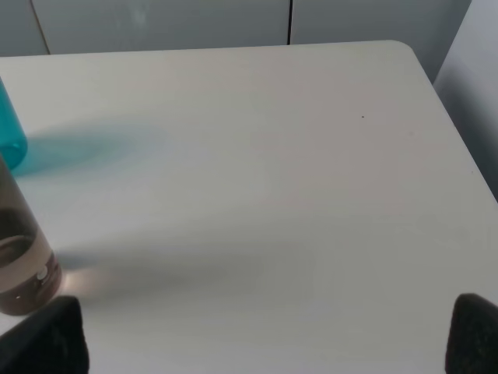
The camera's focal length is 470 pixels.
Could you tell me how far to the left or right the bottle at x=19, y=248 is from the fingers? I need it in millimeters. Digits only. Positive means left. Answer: +160
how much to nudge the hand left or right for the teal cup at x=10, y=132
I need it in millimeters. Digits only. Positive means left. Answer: +235
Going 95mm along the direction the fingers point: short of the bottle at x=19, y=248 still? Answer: yes
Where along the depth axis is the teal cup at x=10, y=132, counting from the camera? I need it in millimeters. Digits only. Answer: 486
